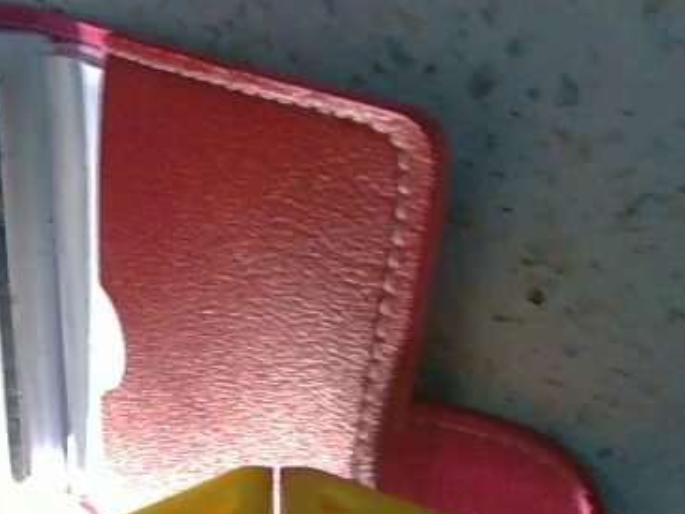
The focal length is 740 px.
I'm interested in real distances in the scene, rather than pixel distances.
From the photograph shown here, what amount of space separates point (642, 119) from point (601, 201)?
1.0 cm

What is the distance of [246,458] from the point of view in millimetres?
111

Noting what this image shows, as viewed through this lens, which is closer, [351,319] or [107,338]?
[351,319]

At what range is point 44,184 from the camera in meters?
0.120

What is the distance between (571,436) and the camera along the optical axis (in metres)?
0.100

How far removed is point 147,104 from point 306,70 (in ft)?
0.076

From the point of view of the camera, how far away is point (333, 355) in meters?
0.096

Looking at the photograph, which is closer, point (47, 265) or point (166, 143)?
point (166, 143)

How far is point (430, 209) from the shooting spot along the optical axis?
8.5cm

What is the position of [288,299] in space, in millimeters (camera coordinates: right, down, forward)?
(-7, 6, 97)

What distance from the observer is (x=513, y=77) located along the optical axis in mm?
88

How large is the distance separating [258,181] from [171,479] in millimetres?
60

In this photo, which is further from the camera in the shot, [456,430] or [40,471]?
[40,471]

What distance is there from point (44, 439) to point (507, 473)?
0.090 m

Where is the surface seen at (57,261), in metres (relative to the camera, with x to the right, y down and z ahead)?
(-0.050, 0.001, 0.125)

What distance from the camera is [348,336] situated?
9.3cm

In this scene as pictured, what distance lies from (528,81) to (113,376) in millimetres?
82

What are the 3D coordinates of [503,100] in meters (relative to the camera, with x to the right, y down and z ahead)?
(0.019, -0.019, 0.089)

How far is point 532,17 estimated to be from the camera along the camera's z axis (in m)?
0.085

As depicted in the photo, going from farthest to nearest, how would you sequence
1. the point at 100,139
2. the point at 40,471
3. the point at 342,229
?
the point at 40,471, the point at 100,139, the point at 342,229

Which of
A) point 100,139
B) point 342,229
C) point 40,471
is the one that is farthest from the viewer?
point 40,471

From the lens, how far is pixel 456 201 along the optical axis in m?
0.096
